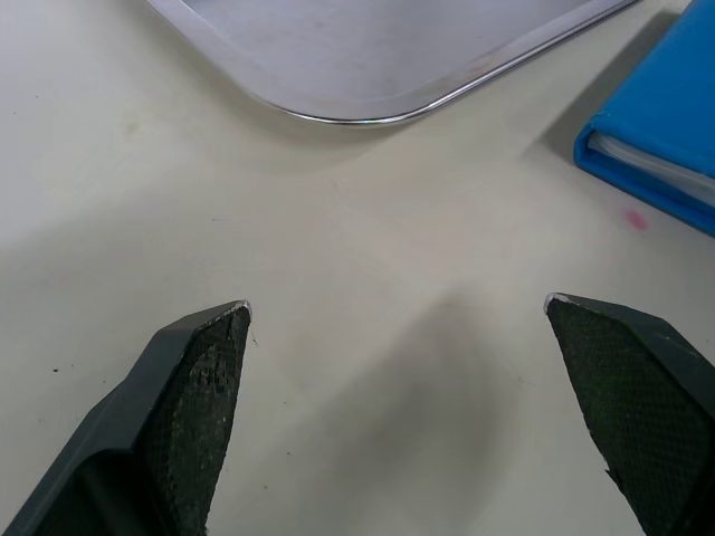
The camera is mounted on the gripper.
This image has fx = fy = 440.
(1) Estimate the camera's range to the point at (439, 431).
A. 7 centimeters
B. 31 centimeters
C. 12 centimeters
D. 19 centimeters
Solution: C
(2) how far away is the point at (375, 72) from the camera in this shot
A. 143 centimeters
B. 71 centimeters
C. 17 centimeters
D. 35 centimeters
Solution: C
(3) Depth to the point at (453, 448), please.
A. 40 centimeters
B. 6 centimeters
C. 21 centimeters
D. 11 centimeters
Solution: D
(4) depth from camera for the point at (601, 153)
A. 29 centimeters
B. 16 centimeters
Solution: B
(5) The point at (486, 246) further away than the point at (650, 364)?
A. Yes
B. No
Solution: A
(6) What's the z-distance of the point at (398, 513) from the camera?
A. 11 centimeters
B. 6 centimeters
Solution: A
